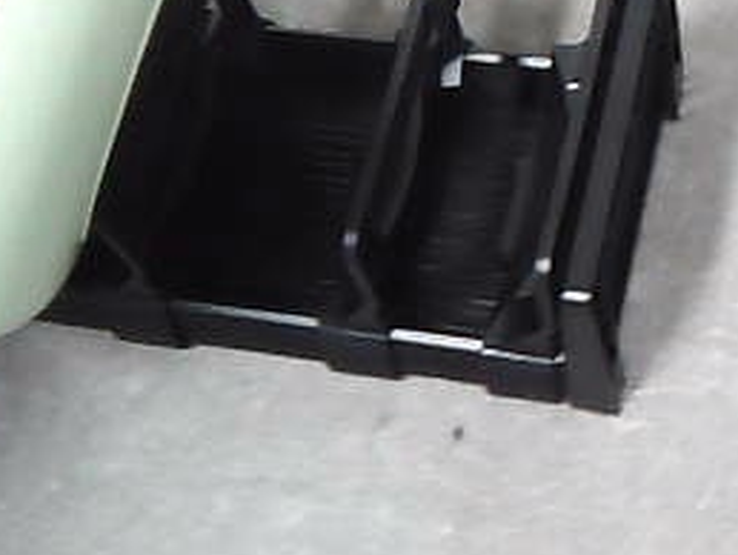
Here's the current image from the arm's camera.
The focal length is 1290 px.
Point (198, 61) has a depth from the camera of 44.5 cm.
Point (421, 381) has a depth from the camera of 40.6 cm.
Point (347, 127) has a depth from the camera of 44.9 cm.
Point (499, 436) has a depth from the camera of 39.2 cm.
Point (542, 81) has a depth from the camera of 42.6 cm.
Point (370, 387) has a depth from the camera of 41.0 cm.
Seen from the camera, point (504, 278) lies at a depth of 39.8 cm.
